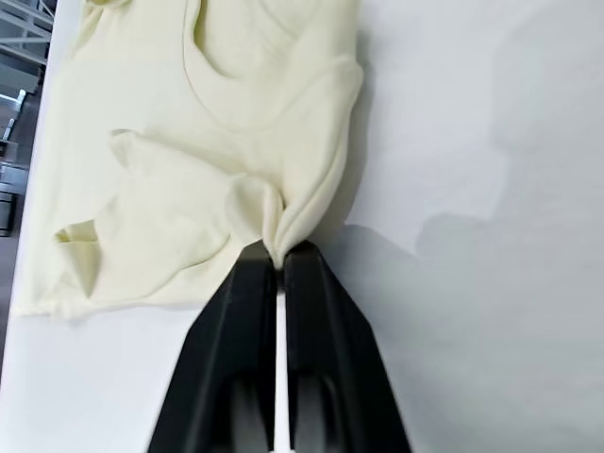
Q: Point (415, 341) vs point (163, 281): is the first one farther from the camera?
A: No.
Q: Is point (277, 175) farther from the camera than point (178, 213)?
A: No.
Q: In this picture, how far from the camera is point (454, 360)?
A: 7.5 cm.
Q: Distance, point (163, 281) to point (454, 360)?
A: 13.9 cm.
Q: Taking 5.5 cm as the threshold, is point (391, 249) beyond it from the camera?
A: Yes.
